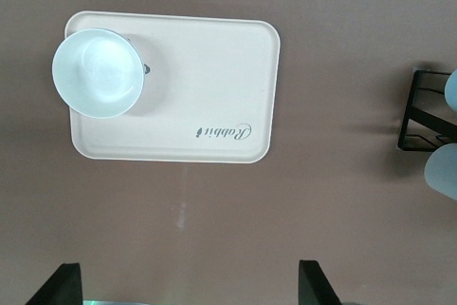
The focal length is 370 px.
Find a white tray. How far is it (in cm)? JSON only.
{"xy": [203, 108], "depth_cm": 56.7}
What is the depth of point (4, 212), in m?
0.603
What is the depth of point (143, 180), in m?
0.600
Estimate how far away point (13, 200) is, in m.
0.598
